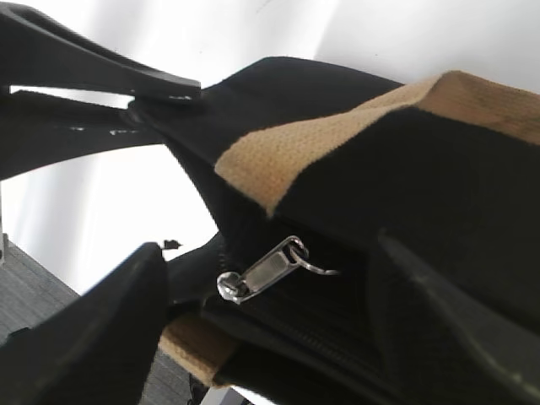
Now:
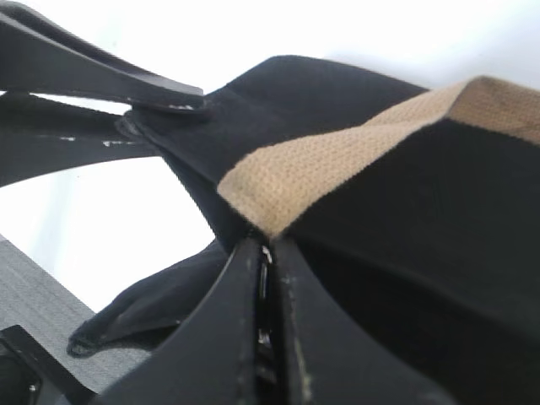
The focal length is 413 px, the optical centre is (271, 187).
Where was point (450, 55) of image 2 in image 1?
[433, 54]
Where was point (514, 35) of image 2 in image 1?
[492, 33]
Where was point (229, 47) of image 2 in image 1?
[223, 52]
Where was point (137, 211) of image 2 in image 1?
[139, 212]
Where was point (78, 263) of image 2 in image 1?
[82, 265]
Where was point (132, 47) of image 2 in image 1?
[131, 55]
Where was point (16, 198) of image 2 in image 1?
[22, 203]
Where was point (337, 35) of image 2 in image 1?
[326, 38]
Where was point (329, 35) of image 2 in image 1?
[318, 39]
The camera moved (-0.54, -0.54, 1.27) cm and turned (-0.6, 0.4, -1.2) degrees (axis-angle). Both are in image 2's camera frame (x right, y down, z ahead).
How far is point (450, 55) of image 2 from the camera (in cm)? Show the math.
Same point in image 1: (433, 54)
Lens distortion: small
Without the rotation = (433, 54) rotated by (0.6, -0.4, 1.2) degrees = (433, 53)
Parallax in x = 433 − 450 = -17 px
Pixels from centre = 433 − 271 = 162 px
Depth = (focal length × move right − pixels from centre × move ahead) / parallax = (413 × (-0.54) − 162 × 1.27) / (-17) = (-223.02 − 205.74) / (-17) = -428.76 / (-17) = 25.2 cm
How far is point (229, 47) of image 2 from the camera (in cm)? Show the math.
Same point in image 1: (223, 52)
Lens distortion: small
Without the rotation = (223, 52) rotated by (0.6, -0.4, 1.2) degrees = (223, 46)
Parallax in x = 223 − 229 = -6 px, too small to triangulate
Depth ≈ 32.5 cm
